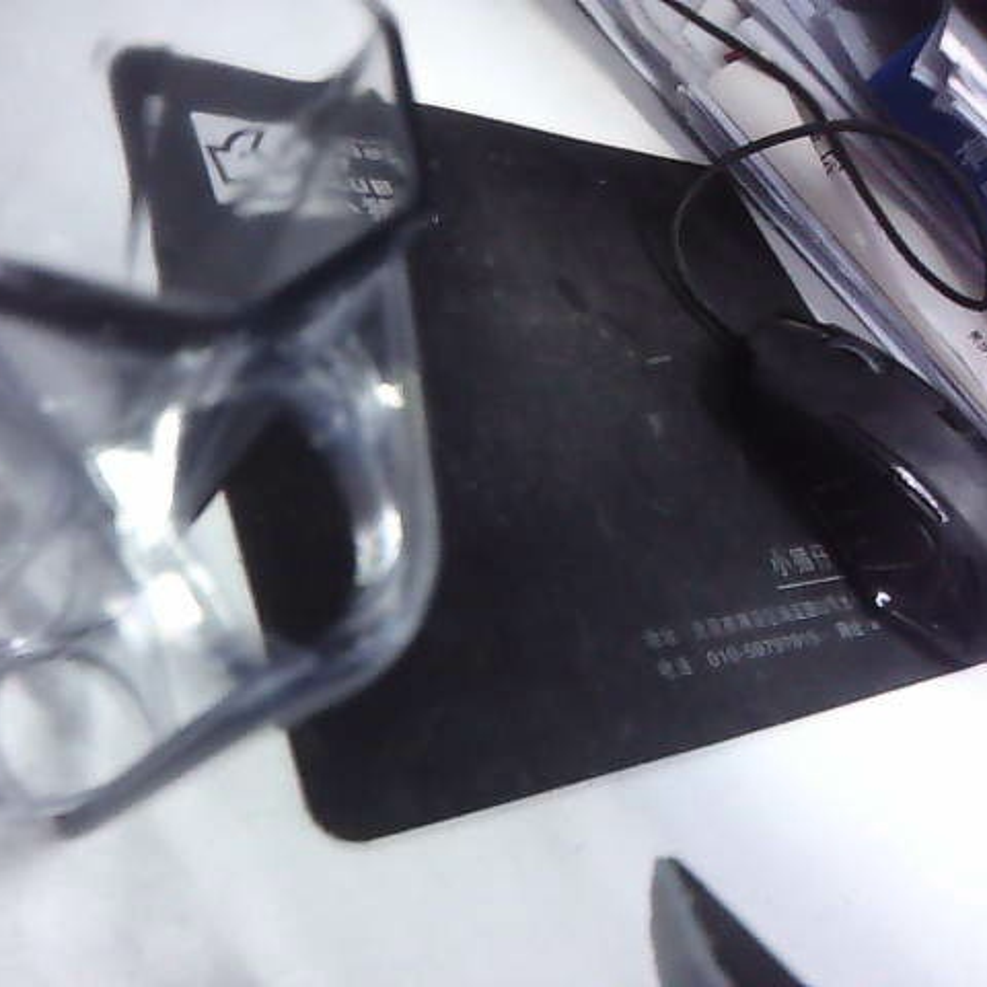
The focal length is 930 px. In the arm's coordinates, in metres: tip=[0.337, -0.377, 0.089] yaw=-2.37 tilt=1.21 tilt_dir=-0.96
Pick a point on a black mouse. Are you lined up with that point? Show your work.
Black mouse: at (879, 494)
Where the gripper would land if it went straight down: (152, 983)
Offset right in the image ≈ 0.178 m
Offset up in the image ≈ 0.138 m
Image right, in the arm's axes = (cos(yaw), sin(yaw)) = (cos(-2.37), sin(-2.37)) = (-0.717, -0.697)
Image up, in the arm's axes = (-sin(yaw), cos(yaw)) = (0.697, -0.717)
Move = offset right * image right + offset up * image up = 0.178 * (-0.717, -0.697) + 0.138 * (0.697, -0.717) = (-0.031, -0.223) m
New position = tip + move = (0.337, -0.377) + (-0.031, -0.223) = (0.306, -0.600) m
Distance to move = sqrt((-0.031)^2 + (-0.223)^2) = 0.225 m
Lined up (within 0.02 m)? 0.225 >= 0.02, so no
